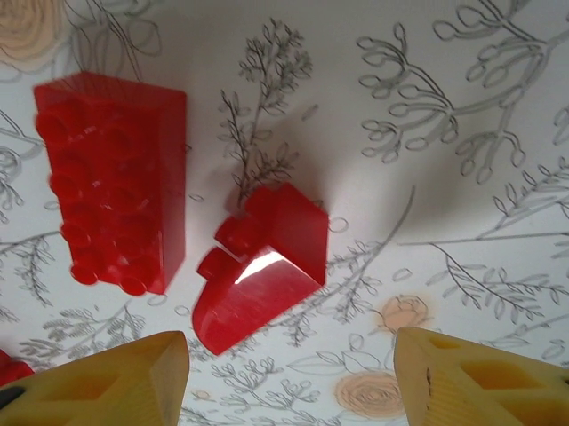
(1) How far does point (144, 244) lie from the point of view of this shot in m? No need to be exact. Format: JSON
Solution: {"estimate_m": 0.10}
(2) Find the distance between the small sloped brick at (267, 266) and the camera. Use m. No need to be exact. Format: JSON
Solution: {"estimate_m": 0.09}
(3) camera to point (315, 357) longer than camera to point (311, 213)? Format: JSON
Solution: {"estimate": true}
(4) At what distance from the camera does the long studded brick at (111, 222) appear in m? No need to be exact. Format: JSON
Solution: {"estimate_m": 0.10}
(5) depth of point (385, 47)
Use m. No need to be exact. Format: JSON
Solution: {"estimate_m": 0.08}
